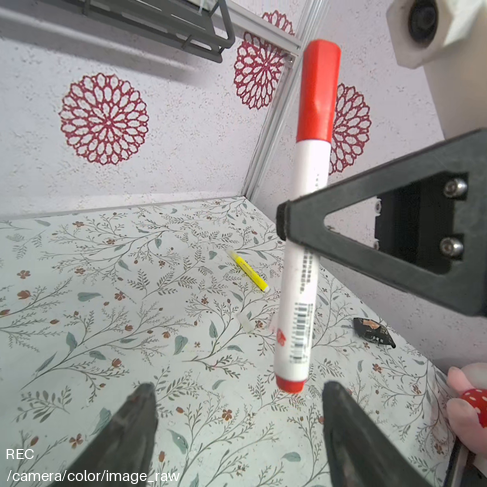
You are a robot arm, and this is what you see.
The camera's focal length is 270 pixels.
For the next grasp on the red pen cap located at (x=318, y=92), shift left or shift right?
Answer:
right
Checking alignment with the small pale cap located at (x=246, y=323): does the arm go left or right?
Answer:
right
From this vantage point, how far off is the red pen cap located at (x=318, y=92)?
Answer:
~12 cm
